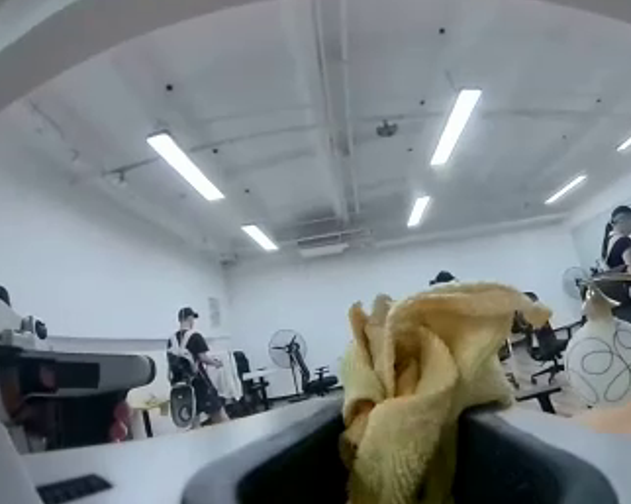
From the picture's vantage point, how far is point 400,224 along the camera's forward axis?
18.225 ft

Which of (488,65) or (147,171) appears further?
(147,171)

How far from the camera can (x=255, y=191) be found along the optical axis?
4.462 metres

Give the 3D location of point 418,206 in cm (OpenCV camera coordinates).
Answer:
(152.3, -69.2, 423.6)

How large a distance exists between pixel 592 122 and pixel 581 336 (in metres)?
5.263

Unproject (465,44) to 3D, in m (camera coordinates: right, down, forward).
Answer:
(1.340, -2.087, 2.285)

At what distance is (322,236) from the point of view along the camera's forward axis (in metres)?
5.729

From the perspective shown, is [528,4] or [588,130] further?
[588,130]

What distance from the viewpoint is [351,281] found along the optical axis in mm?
5684

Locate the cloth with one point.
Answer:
(408, 410)

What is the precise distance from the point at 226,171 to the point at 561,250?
20.146 feet

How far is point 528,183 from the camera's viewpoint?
475.1cm

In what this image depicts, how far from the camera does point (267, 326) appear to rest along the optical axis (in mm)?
5903

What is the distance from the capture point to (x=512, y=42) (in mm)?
2159

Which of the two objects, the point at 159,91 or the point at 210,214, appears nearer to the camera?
the point at 159,91

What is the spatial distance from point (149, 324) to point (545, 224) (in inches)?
282.00

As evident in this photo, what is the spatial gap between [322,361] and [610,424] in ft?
17.403

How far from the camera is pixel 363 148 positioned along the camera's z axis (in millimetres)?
3920
